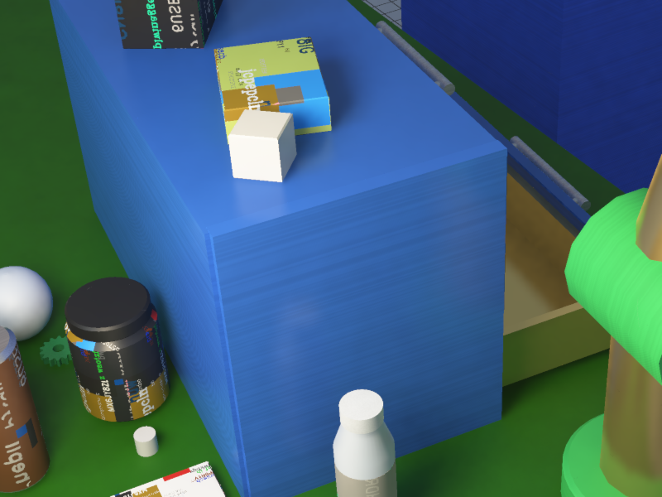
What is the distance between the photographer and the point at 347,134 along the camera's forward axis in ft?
2.929

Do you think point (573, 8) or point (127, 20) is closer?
point (127, 20)

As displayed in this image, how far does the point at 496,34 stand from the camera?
233.6cm

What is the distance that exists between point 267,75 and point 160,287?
0.734 ft

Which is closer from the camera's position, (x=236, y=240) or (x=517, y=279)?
(x=236, y=240)

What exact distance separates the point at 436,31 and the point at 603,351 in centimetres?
155.5

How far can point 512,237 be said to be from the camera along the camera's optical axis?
1184 mm

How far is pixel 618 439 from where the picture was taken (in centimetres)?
87.7

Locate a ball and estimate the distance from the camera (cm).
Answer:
(24,301), 109.4 cm

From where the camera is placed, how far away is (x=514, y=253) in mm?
1165

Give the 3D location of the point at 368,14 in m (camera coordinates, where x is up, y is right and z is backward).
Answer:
(0.297, 0.048, -1.609)

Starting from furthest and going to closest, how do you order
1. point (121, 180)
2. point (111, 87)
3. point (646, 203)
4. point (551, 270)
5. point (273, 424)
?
point (551, 270)
point (121, 180)
point (111, 87)
point (273, 424)
point (646, 203)

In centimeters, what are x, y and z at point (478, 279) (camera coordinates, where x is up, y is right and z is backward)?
(-2.3, 10.7, -92.0)

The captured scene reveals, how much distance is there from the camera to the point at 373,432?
86.0 cm

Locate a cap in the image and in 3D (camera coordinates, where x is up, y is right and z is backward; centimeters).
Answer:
(146, 441), at (-15.2, -14.6, -99.8)

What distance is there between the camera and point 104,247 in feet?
4.071

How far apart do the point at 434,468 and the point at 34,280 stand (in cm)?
39.0

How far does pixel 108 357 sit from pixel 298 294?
0.210 m

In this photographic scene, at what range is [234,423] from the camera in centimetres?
90.7
